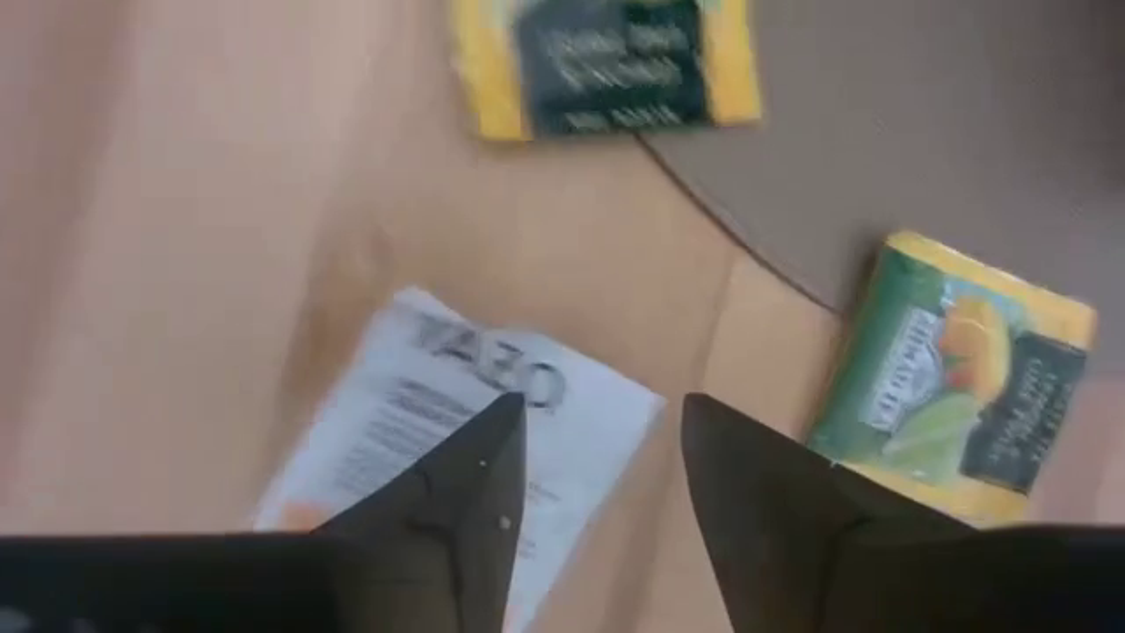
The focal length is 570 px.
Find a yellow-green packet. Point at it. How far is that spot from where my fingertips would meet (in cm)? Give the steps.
Where the fingertips would meet: pixel (612, 417), depth ~ 10.9 cm
Yellow-green packet: pixel (580, 67), depth ~ 12.1 cm
Forward = object depth - fingertip depth = 12.1 - 10.9 = 1.2 cm
Right of the fingertips ~ -0.6 cm
Down from the fingertips ~ -7.2 cm
Total distance = sqrt(forward**2 + right**2 + down**2) = sqrt(1.2**2 + (-0.6)**2 + (-7.2)**2) = 7.3 cm
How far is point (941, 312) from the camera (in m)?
0.15
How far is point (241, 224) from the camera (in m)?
0.12
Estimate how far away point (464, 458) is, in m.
0.08
